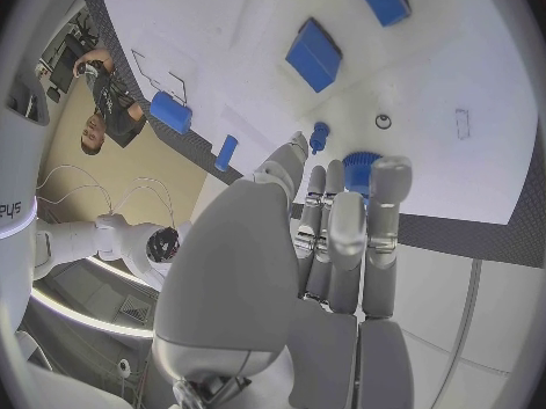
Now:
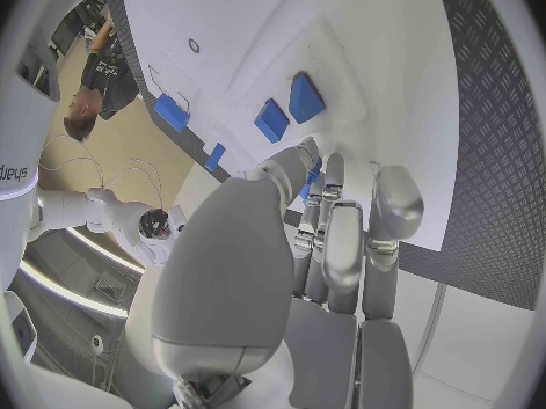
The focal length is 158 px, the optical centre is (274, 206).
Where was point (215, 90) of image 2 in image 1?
[216, 53]
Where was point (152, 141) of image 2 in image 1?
[162, 160]
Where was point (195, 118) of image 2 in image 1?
[197, 112]
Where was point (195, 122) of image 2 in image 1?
[198, 117]
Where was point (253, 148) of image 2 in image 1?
[275, 130]
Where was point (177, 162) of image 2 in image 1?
[190, 178]
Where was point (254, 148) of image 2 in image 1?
[274, 129]
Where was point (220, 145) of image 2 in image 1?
[231, 137]
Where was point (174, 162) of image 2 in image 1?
[186, 178]
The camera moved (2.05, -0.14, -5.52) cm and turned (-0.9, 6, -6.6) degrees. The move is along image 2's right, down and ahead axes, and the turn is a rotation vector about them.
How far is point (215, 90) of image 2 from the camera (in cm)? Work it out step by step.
In image 1: (216, 53)
Lens distortion: too large to triangulate
Depth ≈ 14.2 cm
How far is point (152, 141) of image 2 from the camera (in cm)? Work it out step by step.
In image 1: (162, 160)
Lens distortion: too large to triangulate
Depth ≈ 114.5 cm
